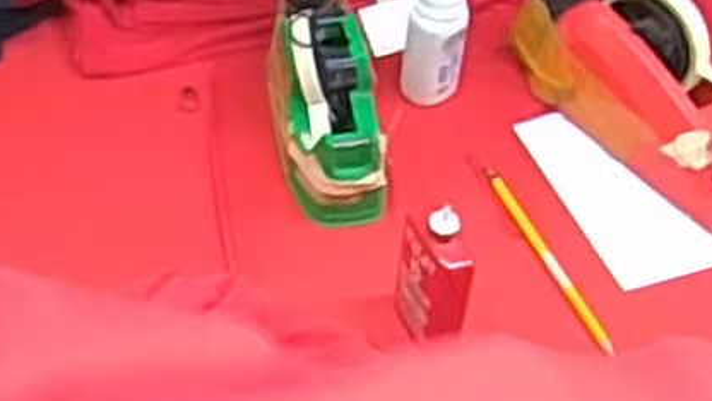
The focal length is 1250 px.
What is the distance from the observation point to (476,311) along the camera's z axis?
2.815 ft

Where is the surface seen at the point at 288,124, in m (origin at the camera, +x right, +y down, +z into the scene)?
(-0.048, -0.054, 0.884)

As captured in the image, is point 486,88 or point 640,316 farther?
point 486,88

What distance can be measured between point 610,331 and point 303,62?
0.276 metres

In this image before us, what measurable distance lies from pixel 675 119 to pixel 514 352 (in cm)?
20.4

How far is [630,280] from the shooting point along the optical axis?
0.858 m

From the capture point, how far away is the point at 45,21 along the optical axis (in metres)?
0.970

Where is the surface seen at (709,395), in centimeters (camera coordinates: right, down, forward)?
(22.9, 12.6, 82.4)

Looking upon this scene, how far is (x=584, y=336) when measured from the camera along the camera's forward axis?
830 mm

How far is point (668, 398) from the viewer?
82.1 cm

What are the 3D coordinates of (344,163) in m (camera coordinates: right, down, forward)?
(-0.008, -0.025, 0.855)

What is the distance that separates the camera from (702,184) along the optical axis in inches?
35.21

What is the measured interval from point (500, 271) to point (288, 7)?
25.3 cm

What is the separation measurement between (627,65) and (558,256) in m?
0.151

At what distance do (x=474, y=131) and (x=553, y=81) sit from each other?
2.78 inches

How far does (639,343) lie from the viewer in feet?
2.744

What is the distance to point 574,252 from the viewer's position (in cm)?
87.2

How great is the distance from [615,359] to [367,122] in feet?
0.766

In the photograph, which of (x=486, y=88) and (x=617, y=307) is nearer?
(x=617, y=307)

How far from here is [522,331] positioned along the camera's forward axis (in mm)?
846
